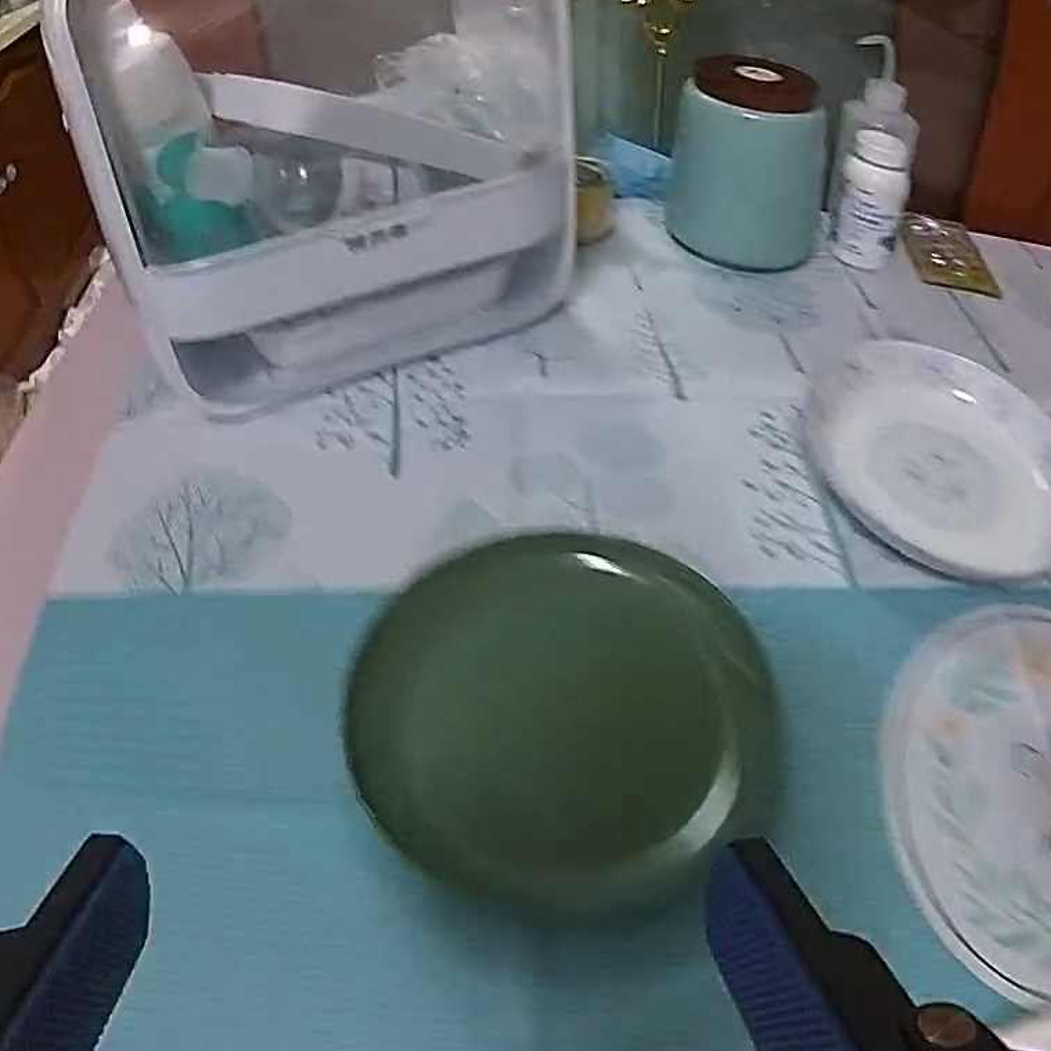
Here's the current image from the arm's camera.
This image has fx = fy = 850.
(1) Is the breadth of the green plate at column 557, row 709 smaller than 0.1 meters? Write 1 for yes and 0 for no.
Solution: 0
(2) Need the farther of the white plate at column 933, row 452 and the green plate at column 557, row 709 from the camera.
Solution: The white plate.
